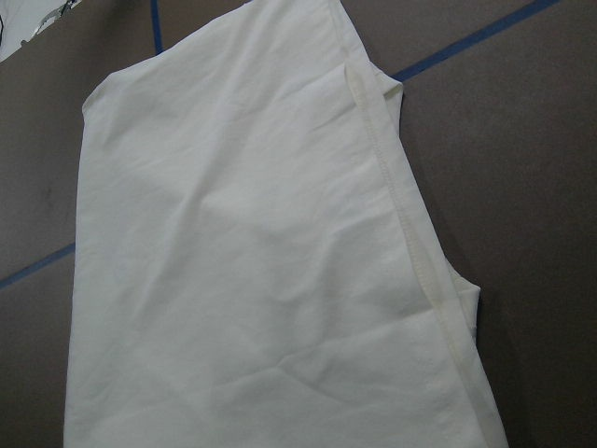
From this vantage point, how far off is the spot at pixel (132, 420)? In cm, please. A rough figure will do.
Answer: 32
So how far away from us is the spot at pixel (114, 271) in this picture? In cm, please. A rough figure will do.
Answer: 39
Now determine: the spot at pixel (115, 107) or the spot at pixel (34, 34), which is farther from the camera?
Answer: spot at pixel (34, 34)
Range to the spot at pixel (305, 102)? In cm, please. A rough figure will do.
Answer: 37
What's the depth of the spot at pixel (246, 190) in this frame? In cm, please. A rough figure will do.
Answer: 36
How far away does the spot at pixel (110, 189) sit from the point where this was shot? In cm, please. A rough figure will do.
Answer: 44
